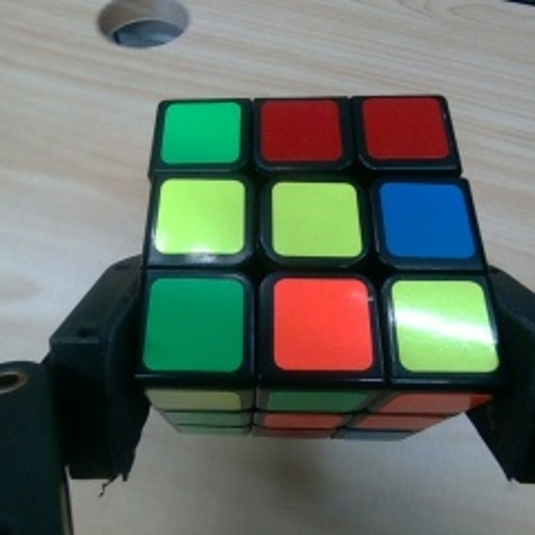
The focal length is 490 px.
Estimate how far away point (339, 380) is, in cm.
6.4
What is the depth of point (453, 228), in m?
0.073
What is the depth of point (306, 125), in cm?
8.1
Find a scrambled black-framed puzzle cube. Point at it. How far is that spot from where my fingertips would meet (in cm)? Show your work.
Where the fingertips would meet: at (289, 304), depth ≈ 11.2 cm
Scrambled black-framed puzzle cube: at (319, 235), depth ≈ 7.3 cm
Ahead = object depth - fingertip depth = 7.3 - 11.2 = -3.9 cm
Right of the fingertips ≈ 0.1 cm
Down from the fingertips ≈ -1.3 cm
Total distance = √(ahead² + right² + down²) = √((-3.9)² + 0.1² + (-1.3)²) = 4.1 cm
